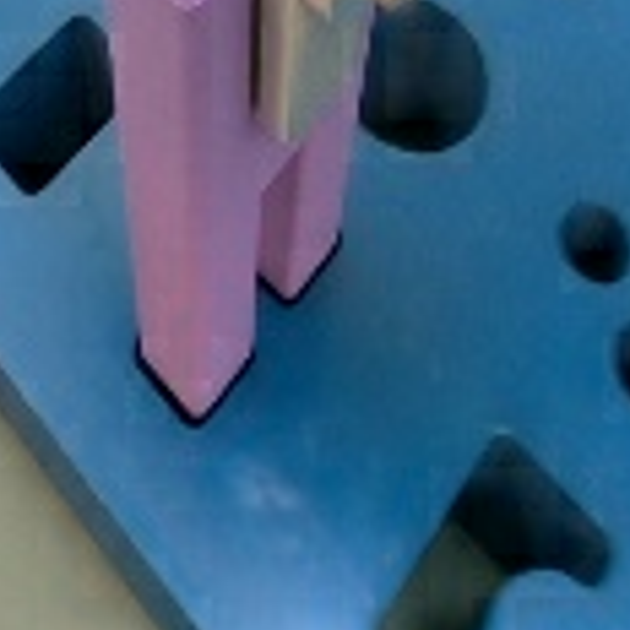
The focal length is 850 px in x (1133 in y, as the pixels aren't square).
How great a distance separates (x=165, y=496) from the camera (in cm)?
18.9

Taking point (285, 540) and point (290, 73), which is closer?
point (290, 73)

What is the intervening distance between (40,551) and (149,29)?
14.1 cm

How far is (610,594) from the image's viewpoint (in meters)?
0.194

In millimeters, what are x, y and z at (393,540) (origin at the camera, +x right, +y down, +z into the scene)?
(16, 36, 192)

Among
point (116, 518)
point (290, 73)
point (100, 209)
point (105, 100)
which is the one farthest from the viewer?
point (105, 100)

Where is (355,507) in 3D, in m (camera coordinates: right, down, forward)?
(0.008, 0.031, 0.193)

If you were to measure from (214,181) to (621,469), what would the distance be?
4.36 inches

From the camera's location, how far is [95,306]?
7.95 inches

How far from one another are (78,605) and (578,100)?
0.558ft

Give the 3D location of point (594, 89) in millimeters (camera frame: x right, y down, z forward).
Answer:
(76, -47, 243)

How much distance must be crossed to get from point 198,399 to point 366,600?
48 mm

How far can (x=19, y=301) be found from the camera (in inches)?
7.86

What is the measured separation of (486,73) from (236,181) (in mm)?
112

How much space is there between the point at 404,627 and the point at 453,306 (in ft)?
0.219

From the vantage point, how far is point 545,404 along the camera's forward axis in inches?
8.17

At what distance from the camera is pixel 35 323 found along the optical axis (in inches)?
7.82

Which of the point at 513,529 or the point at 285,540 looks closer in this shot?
the point at 285,540

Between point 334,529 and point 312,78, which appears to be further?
point 334,529

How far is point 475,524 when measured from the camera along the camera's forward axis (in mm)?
238

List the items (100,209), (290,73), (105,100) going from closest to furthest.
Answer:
(290,73)
(100,209)
(105,100)

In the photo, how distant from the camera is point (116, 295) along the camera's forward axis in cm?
20.4

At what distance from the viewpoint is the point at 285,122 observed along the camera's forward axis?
0.458 feet
